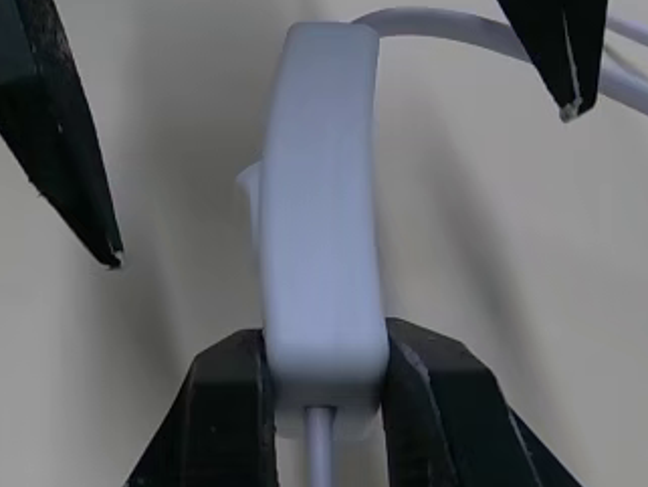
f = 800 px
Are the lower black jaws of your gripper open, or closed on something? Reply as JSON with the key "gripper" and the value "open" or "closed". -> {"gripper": "closed"}
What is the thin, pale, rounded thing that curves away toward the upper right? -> A cable
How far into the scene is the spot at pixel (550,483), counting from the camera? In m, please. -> Roughly 0.070 meters from the viewpoint.
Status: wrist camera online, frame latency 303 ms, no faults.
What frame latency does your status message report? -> The reported frame latency is 303 ms.
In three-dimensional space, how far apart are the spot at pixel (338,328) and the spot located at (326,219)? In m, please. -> ~0.016 meters
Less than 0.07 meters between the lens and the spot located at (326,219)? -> No.
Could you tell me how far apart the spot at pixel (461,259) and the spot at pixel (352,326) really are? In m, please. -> Roughly 0.132 meters in a straight line.
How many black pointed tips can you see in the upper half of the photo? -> Two
